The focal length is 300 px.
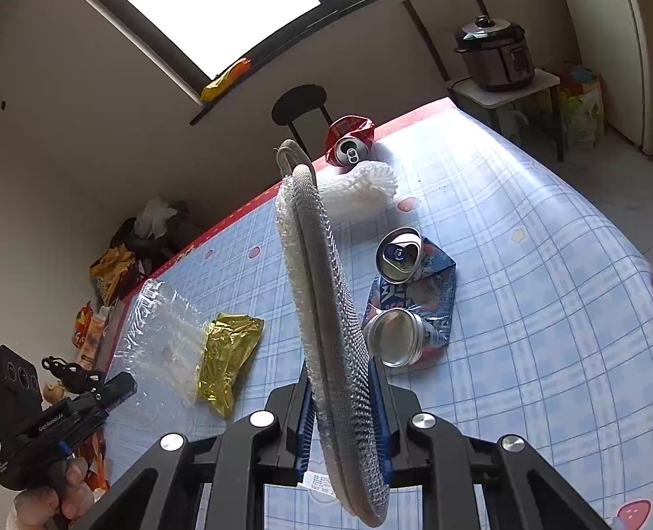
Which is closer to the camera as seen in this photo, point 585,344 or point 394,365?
point 585,344

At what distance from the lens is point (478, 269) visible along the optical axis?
0.802 ft

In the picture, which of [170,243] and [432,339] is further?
[170,243]

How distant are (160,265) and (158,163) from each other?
1.653 ft

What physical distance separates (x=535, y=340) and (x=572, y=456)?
93mm

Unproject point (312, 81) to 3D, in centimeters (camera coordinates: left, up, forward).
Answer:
(6.6, 78.5, 110.2)

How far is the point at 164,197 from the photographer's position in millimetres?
1394

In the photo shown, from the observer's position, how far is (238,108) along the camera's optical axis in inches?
45.02

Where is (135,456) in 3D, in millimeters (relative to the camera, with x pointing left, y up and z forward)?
(376, -357, 400)

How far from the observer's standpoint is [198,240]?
715mm

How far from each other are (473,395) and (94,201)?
186.0 centimetres

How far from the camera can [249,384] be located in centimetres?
33.3

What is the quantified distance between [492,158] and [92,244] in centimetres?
169.4

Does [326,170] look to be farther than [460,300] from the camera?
Yes

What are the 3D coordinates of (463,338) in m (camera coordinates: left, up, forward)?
(-0.111, -0.058, 0.219)

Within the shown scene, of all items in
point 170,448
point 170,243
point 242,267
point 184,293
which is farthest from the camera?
point 170,243

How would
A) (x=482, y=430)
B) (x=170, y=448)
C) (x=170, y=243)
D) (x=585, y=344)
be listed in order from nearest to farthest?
1. (x=170, y=448)
2. (x=585, y=344)
3. (x=482, y=430)
4. (x=170, y=243)

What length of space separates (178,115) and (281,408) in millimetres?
1422

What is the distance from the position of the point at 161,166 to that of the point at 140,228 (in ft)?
1.046

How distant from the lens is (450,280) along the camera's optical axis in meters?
0.252

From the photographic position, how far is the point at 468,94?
36.88 inches

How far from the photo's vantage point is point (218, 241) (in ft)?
2.063

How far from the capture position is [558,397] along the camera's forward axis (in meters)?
0.143
